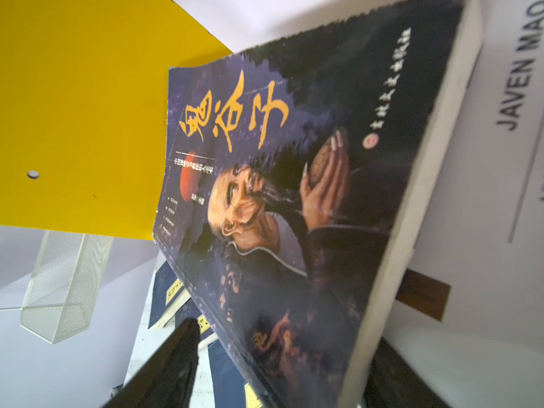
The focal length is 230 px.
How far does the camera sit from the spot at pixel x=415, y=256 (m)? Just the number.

0.087

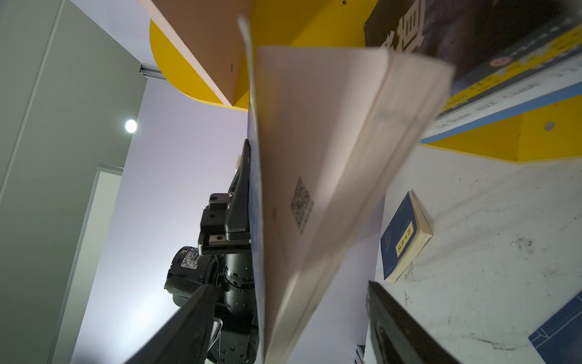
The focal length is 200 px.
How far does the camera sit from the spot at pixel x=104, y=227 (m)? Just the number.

0.912

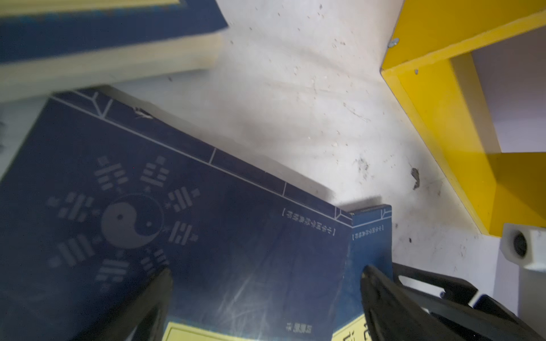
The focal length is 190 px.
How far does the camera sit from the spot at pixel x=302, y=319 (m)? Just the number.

0.125

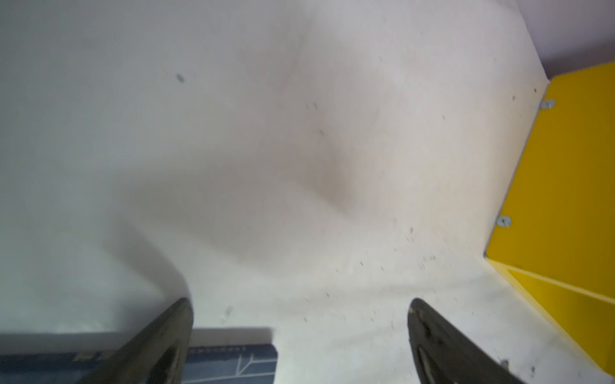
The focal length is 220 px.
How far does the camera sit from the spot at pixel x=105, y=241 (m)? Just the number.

0.081

